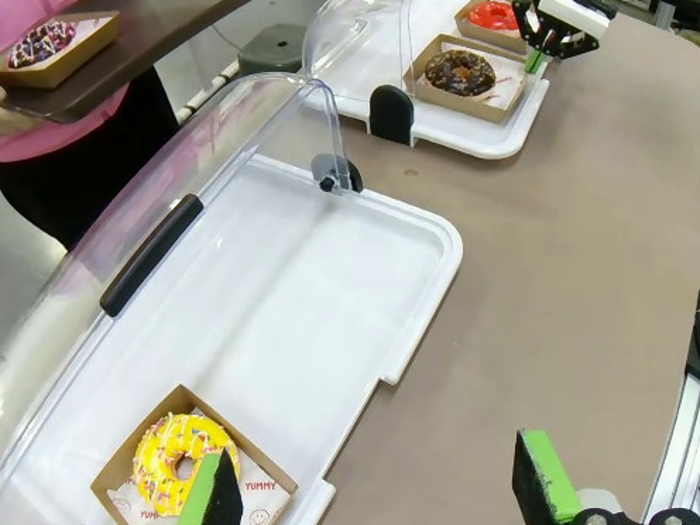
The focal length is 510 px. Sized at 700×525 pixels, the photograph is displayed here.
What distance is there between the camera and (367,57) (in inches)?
22.36

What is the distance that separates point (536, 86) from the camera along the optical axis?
0.621 meters

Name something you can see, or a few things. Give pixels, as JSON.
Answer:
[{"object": "yellow donut", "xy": [185, 463]}]

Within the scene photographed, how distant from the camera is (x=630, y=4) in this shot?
2.296 metres

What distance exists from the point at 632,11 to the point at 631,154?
2.381 m

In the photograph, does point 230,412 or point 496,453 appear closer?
point 496,453

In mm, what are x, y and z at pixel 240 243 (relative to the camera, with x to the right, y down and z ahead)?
(-117, -21, 540)

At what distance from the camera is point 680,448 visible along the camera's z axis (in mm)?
507

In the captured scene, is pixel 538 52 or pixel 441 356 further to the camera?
pixel 538 52

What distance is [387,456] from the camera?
408 millimetres

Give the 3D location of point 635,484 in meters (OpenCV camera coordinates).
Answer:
(0.252, 0.192, 0.369)

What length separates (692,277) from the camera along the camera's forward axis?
476 millimetres

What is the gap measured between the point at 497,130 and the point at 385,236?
8.28 inches

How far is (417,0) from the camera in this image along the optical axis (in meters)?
0.807

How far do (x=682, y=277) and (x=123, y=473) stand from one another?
0.597m

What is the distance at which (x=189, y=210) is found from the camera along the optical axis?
31.6cm

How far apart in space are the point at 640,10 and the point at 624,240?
2.569 meters

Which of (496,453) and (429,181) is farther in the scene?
(429,181)
